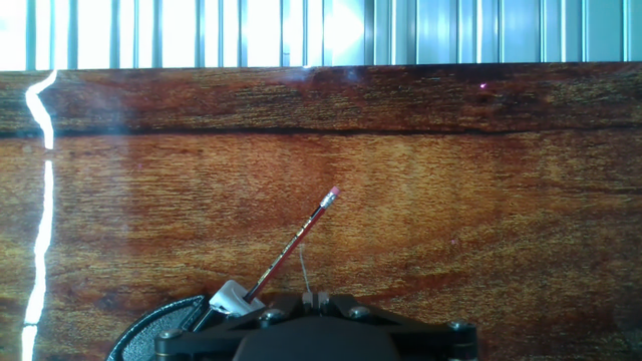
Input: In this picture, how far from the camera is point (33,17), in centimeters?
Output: Roughly 42.5 cm.
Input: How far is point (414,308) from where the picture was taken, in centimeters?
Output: Around 42.1 cm.
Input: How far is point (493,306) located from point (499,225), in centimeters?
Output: Roughly 7.5 cm.
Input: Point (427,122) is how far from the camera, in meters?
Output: Around 0.422 m.
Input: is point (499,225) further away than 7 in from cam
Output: yes
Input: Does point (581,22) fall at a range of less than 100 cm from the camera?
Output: yes
